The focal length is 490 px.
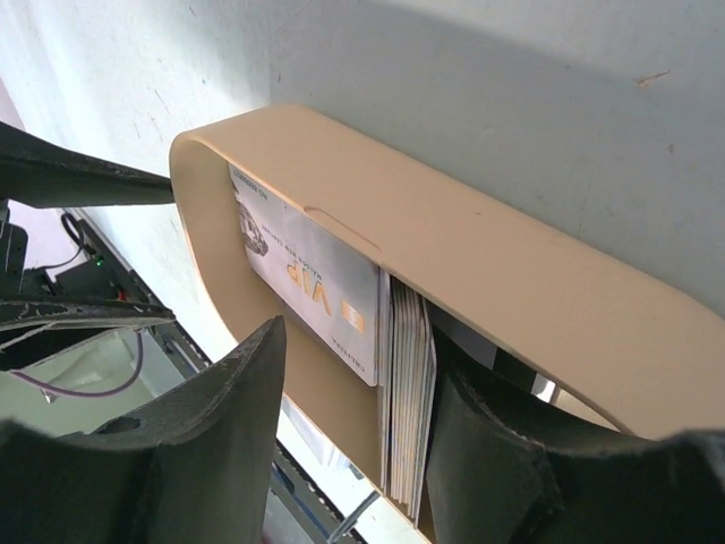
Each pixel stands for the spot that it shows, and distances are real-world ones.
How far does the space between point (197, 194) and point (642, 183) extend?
146 mm

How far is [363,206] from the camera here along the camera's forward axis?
115 millimetres

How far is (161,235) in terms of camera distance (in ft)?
1.295

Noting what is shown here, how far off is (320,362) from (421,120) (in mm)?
107

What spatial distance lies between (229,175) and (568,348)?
143 mm

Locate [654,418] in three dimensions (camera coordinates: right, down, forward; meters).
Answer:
(0.045, 0.023, 0.076)

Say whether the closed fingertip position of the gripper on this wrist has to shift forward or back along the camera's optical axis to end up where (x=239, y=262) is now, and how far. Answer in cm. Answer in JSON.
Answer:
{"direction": "forward", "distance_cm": 5.7}

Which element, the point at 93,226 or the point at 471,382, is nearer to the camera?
the point at 471,382

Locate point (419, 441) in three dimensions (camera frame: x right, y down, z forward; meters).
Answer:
(0.016, 0.047, 0.135)

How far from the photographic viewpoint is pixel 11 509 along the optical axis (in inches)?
1.32

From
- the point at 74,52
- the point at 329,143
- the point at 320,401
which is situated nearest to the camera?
the point at 329,143

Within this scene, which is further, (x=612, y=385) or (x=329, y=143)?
(x=329, y=143)

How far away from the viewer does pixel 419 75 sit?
126mm

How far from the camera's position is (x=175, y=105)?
0.828 feet

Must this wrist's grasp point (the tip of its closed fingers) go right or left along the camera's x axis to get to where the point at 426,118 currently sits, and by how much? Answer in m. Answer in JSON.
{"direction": "right", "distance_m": 0.022}

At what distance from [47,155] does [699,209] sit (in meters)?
0.185

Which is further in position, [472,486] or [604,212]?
[604,212]

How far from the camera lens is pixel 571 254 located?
10.4 centimetres

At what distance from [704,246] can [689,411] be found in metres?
0.035

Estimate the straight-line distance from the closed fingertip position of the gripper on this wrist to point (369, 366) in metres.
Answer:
0.017

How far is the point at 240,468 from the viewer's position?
0.284 feet

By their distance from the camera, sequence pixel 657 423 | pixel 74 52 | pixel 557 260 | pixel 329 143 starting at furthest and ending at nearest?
pixel 74 52
pixel 329 143
pixel 557 260
pixel 657 423

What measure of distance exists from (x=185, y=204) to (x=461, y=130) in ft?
0.356

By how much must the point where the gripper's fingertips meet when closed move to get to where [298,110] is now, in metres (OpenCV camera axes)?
(-0.016, -0.069, 0.006)

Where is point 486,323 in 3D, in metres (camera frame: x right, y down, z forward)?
(0.022, 0.009, 0.088)

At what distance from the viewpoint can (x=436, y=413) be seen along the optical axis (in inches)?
4.32

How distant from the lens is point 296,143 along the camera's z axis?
0.454ft
